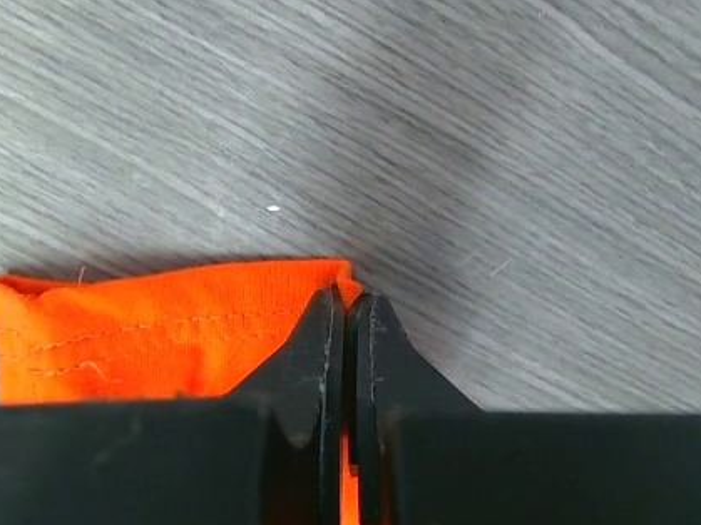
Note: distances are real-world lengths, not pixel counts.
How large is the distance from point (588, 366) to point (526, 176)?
1.98 inches

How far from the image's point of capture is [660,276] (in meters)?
0.151

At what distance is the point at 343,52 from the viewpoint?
0.452 ft

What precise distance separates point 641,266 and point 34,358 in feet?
0.470

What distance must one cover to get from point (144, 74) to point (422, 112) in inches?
2.38

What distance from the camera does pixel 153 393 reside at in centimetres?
16.0

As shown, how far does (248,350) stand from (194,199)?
0.124 ft

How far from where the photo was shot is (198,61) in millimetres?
139

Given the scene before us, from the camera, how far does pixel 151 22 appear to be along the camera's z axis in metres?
0.137

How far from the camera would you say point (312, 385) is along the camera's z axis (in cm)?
9.3

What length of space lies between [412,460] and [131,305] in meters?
0.125

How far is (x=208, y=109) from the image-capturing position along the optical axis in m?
0.142

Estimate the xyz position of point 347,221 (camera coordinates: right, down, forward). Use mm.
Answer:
(-1, -9, 149)

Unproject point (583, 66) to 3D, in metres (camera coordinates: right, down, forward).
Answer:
(0.050, -0.042, 0.137)

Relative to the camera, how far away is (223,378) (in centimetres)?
16.0

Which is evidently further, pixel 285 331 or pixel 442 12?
pixel 285 331

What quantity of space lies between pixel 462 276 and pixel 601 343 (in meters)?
0.038

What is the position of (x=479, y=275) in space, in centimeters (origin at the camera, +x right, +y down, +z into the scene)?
(3.0, 0.3, 15.2)

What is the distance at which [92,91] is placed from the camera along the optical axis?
0.142 m

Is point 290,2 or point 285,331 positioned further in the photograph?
point 285,331
